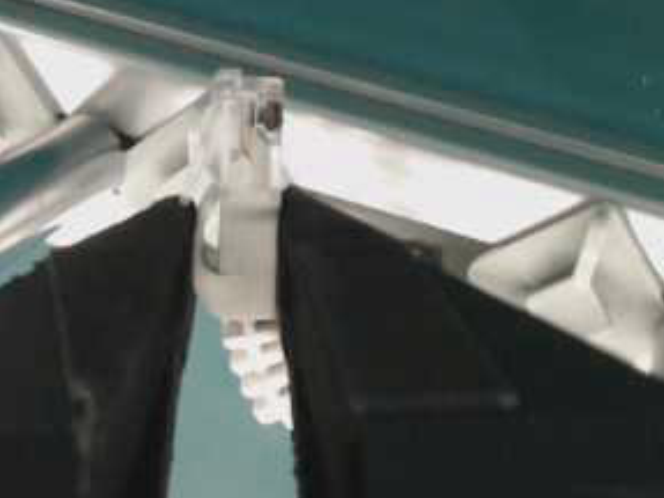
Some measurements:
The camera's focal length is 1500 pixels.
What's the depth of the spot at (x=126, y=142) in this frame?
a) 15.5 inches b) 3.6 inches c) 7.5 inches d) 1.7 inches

c

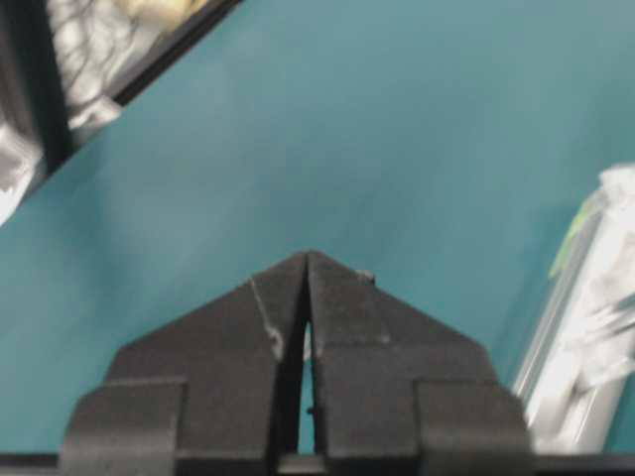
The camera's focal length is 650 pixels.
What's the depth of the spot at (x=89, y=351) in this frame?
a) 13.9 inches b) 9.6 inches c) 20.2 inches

b

